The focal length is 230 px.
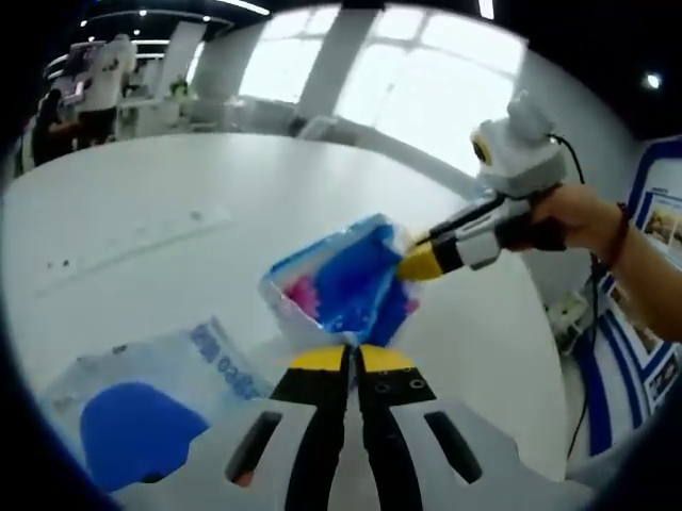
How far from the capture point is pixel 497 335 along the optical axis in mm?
260

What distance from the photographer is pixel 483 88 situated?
4.729 feet

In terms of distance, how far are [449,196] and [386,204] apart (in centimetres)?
81.1

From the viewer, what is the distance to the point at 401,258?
0.19 m

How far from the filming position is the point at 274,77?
8.283 feet

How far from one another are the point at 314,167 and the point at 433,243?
51.8 centimetres

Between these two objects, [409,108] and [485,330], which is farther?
[409,108]

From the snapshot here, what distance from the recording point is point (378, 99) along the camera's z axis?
6.555ft

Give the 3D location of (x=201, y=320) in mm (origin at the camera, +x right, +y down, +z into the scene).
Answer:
(-116, 56, 143)

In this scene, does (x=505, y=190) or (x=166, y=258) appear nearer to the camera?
(x=505, y=190)

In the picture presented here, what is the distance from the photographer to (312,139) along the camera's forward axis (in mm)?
1141

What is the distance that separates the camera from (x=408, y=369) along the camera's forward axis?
83 mm

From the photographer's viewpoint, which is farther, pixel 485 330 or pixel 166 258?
pixel 485 330

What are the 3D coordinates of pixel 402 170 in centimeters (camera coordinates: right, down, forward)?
(30.2, -45.7, 123.7)

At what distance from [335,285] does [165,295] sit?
14.7 centimetres

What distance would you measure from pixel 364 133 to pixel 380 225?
2.31 metres

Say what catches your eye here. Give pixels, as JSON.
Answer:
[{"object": "table", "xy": [139, 213]}]

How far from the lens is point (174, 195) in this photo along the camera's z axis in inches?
10.08
